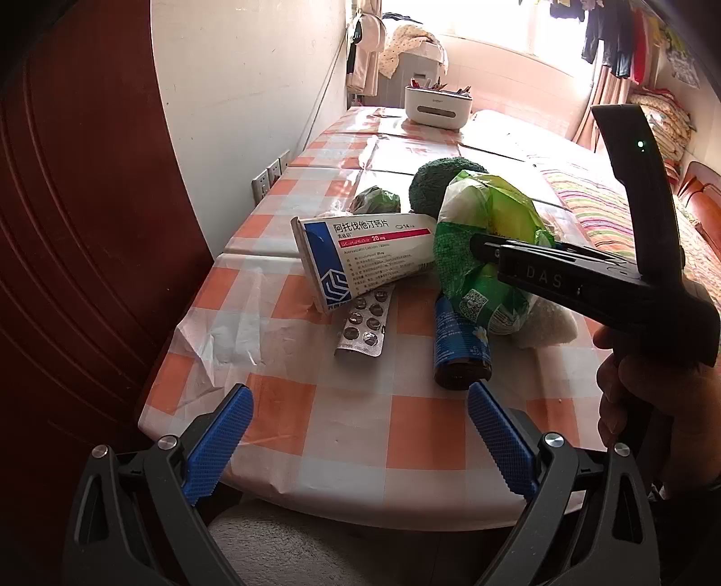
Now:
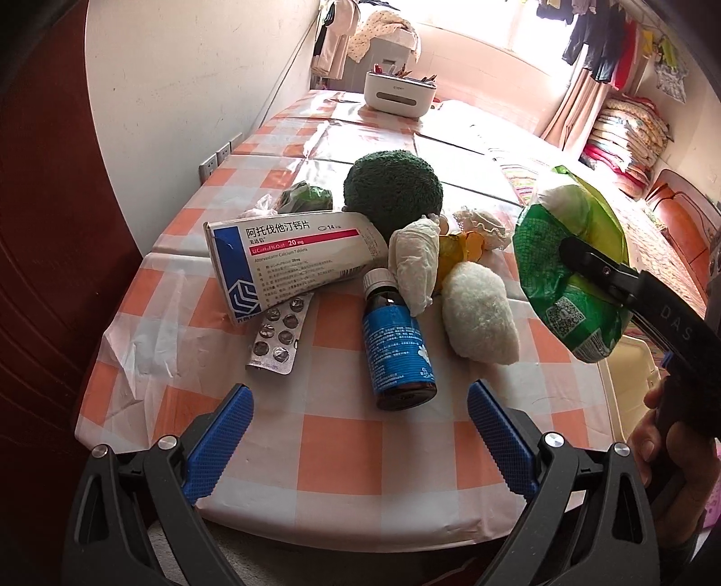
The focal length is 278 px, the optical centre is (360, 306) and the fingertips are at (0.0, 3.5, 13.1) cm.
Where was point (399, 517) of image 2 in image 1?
[482, 492]
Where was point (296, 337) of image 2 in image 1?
[382, 324]
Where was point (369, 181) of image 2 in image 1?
[435, 185]
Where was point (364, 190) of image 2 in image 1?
[431, 193]
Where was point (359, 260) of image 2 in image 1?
[433, 256]
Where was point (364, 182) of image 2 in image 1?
[430, 186]
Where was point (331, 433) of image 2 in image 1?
[418, 413]
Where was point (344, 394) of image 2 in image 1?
[426, 377]
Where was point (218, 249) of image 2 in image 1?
[309, 241]
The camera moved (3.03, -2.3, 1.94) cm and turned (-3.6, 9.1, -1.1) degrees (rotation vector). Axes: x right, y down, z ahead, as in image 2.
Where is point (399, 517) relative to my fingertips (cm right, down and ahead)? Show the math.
Same point in image 1: (482, 492)
Lens distortion: too large to triangulate
Depth by eye ≈ 14.6 cm
Right of the camera ≈ 2.6 cm
Down from the camera ≈ 14.3 cm
Offset = (right, down, depth) − fingertips = (2.6, 14.3, 14.6) − (0.0, 3.5, 13.1) = (2.6, 10.8, 1.5) cm
Is that point where the fingertips would close? no
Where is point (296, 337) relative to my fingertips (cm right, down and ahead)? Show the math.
Same point in image 1: (382, 324)
Lens distortion: small
Corrected for the turn = (382, 324) rotated by (3.6, -9.1, 1.1) degrees = (338, 306)
Shift in x = 338 − 296 = 42 px
Pixels from centre = 338 − 360 = -22 px
Depth = (focal length × move right − pixels from centre × move ahead) / shift = (278 × 3.03 − (-22) × 1.94) / 42 = (842.34 − (-42.68)) / 42 = 885.02 / 42 = 21.1 cm
Right of the camera ≈ -5.0 cm
Down from the camera ≈ 2.4 cm
Offset = (right, down, depth) − fingertips = (-5.0, 2.4, 21.1) − (0.0, 3.5, 13.1) = (-5.0, -1.1, 8.0) cm
Is that point where the fingertips would close? no
